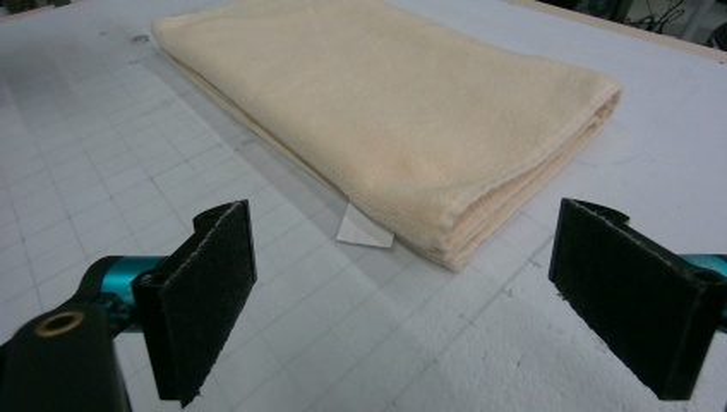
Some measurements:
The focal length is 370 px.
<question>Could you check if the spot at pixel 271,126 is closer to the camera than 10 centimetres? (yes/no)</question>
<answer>no</answer>
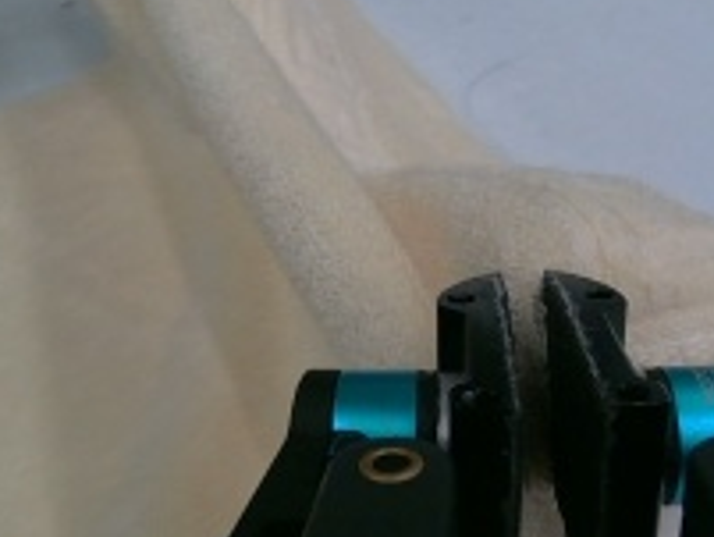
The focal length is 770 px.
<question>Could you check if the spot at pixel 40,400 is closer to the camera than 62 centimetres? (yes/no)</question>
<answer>yes</answer>
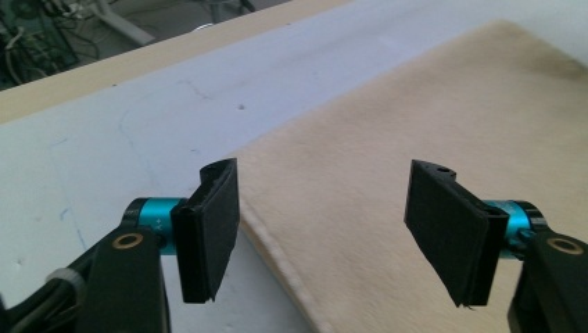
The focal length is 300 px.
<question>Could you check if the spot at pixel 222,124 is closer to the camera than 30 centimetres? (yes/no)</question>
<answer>yes</answer>
